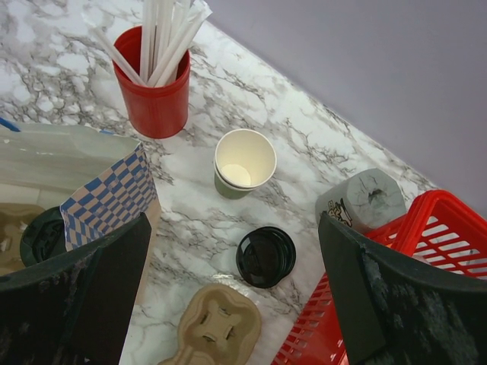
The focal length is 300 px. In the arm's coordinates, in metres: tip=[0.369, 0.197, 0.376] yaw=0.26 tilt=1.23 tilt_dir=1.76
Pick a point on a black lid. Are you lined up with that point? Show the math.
Black lid: at (266, 251)
Going straight down, the gripper lands at: (195, 271)
Gap right in the picture ≈ 0.114 m
Gap up in the picture ≈ 0.032 m
Picture right, in the arm's axes = (cos(yaw), sin(yaw)) = (cos(0.26), sin(0.26)) = (0.966, 0.257)
Picture up, in the arm's axes = (-sin(yaw), cos(yaw)) = (-0.257, 0.966)
Move = gap right × picture right + gap up × picture up = 0.114 × (0.966, 0.257) + 0.032 × (-0.257, 0.966) = (0.102, 0.060) m
New position = tip + move = (0.369, 0.197) + (0.102, 0.060) = (0.471, 0.257) m
Distance to move = √(0.102² + 0.060²) = 0.118 m
Lined up (within 0.02 m)? 0.118 ≥ 0.02, so no
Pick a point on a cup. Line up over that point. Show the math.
Cup: at (246, 159)
Going straight down, the gripper lands at: (195, 271)
Gap right in the picture ≈ 0.058 m
Gap up in the picture ≈ 0.149 m
Picture right, in the arm's axes = (cos(yaw), sin(yaw)) = (cos(0.26), sin(0.26)) = (0.966, 0.257)
Picture up, in the arm's axes = (-sin(yaw), cos(yaw)) = (-0.257, 0.966)
Move = gap right × picture right + gap up × picture up = 0.058 × (0.966, 0.257) + 0.149 × (-0.257, 0.966) = (0.018, 0.159) m
New position = tip + move = (0.369, 0.197) + (0.018, 0.159) = (0.387, 0.356) m
Distance to move = √(0.018² + 0.159²) = 0.160 m
Lined up before moving (within 0.02 m)? 0.160 ≥ 0.02, so no
